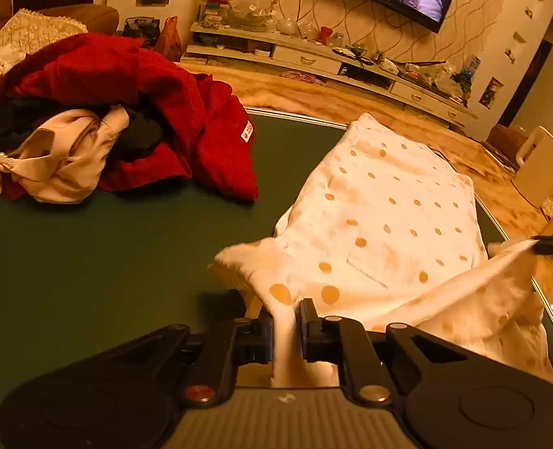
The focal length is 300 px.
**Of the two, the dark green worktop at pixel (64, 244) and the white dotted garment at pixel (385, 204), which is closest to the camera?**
The dark green worktop sits closer.

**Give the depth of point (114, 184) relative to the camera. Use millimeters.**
It's 282 millimeters away.

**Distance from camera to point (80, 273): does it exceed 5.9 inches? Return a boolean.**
true

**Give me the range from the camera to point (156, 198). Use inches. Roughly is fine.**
Roughly 12 inches.

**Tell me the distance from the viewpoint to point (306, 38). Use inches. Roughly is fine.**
Estimated at 79 inches.

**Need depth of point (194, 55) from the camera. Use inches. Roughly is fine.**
70 inches.

